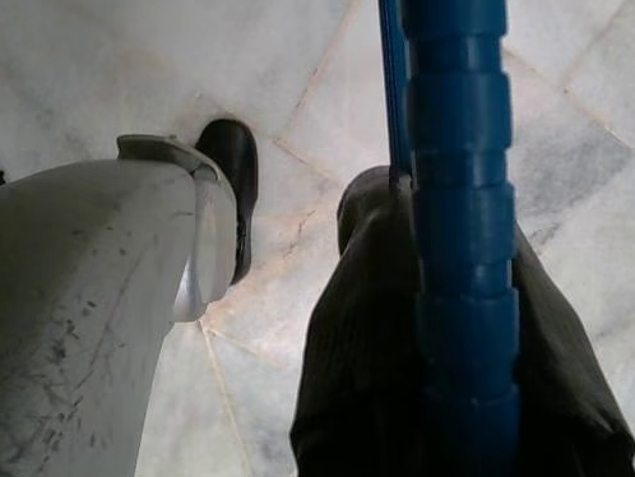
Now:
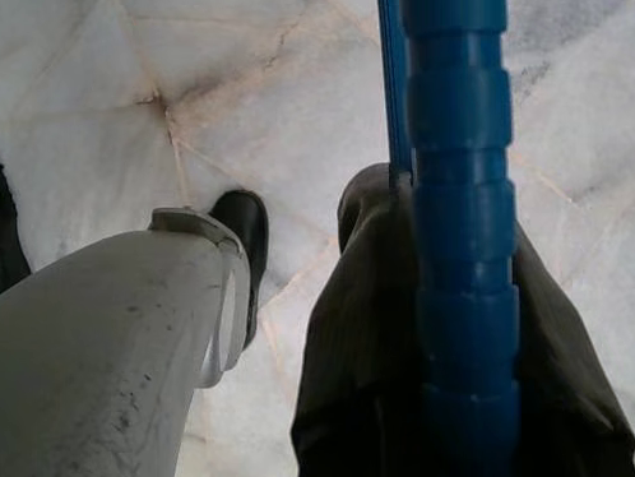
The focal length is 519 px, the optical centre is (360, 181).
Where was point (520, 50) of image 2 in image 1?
[529, 213]
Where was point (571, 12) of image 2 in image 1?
[579, 172]
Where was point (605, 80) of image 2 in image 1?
[613, 233]
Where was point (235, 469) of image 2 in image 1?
out of view
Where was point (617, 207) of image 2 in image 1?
[628, 347]
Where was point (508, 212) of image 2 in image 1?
on the gripper
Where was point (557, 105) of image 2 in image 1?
[568, 260]
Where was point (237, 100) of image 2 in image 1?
[261, 287]
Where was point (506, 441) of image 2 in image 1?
on the gripper
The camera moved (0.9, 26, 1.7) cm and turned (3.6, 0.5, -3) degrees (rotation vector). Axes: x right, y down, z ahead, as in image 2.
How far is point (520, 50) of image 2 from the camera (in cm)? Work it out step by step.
Match in image 1: (529, 213)
Lens distortion: small
Without the rotation = (529, 213) rotated by (-3.6, -0.5, 3) degrees = (522, 254)
Parallax in y = 254 − 50 = 204 px
Pixels from centre = 254 − 181 = 73 px
Depth = (focal length × move down − pixels from centre × move ahead) ÷ parallax = (519 × 26 − 73 × 1.7) ÷ 204 = (13494 − 124.1) ÷ 204 = 13369.9 ÷ 204 = 65.5 cm
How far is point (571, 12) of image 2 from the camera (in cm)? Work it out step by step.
Match in image 1: (579, 172)
Lens distortion: small
Without the rotation = (579, 172) rotated by (-3.6, -0.5, 3) degrees = (573, 216)
Parallax in y = 216 − 12 = 204 px
Pixels from centre = 216 − 181 = 35 px
Depth = (focal length × move down − pixels from centre × move ahead) ÷ parallax = (519 × 26 − 35 × 1.7) ÷ 204 = (13494 − 59.5) ÷ 204 = 13434.5 ÷ 204 = 65.9 cm
